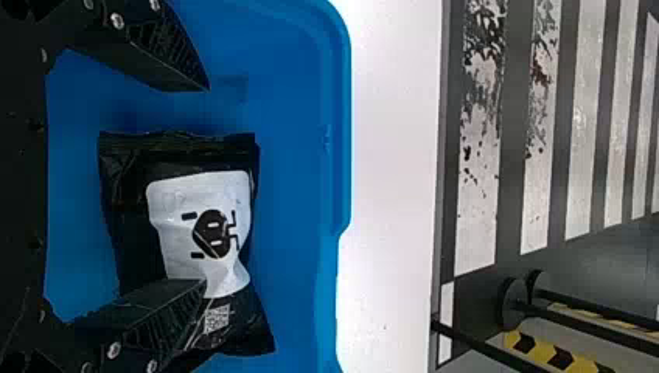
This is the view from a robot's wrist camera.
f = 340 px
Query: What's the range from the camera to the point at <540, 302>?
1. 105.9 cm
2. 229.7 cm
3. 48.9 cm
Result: 2.
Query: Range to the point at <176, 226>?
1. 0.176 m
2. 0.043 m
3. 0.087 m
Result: 1.
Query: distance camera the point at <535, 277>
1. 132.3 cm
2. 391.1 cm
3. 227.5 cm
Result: 3.
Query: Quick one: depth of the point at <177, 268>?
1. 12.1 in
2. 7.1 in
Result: 2.
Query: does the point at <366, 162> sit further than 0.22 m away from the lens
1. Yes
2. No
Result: 1.
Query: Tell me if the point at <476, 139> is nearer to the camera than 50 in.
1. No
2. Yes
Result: 1.
